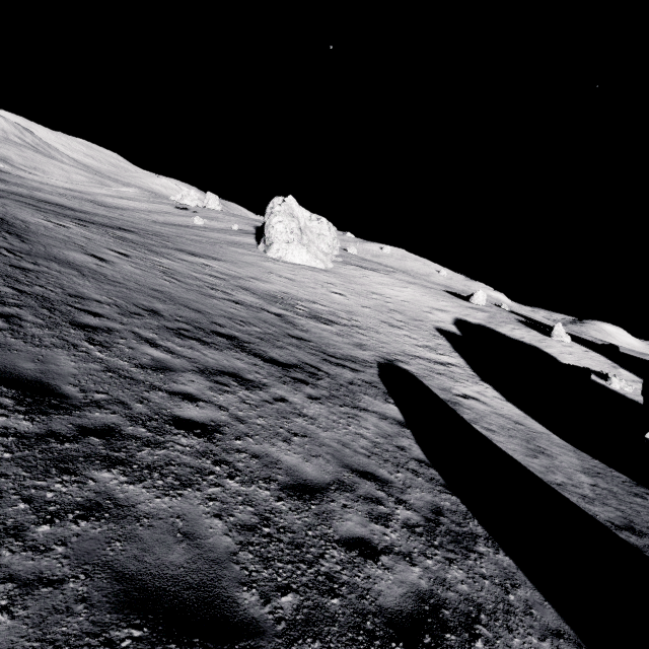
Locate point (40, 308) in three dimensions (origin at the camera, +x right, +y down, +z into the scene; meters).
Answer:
(-6.44, -0.36, 7.34)

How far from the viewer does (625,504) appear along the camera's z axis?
404 inches

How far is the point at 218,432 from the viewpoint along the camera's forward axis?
568 cm

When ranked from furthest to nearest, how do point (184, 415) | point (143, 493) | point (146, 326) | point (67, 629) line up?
point (146, 326)
point (184, 415)
point (143, 493)
point (67, 629)

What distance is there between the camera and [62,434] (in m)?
4.12

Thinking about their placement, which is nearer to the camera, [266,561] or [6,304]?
[266,561]

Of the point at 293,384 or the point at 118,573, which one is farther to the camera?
the point at 293,384

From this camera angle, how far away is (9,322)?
6.23 m

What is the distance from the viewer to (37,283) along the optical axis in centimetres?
870

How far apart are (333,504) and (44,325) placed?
6772 millimetres

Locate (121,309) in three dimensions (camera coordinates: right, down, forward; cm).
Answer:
(-588, -43, 938)

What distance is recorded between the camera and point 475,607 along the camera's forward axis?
420cm

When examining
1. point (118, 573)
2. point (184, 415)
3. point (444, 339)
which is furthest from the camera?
point (444, 339)

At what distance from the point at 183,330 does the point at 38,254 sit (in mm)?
6467

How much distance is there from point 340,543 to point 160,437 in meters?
3.00

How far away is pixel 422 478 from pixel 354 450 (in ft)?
5.43

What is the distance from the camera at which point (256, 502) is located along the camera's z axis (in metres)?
4.45

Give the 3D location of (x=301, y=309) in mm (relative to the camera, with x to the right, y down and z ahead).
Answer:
(-1425, -918, 20266)

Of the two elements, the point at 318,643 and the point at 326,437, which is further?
the point at 326,437

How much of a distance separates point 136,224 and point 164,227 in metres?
5.45

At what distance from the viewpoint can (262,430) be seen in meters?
6.34

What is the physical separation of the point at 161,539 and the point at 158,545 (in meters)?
0.07

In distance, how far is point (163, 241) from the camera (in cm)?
2627
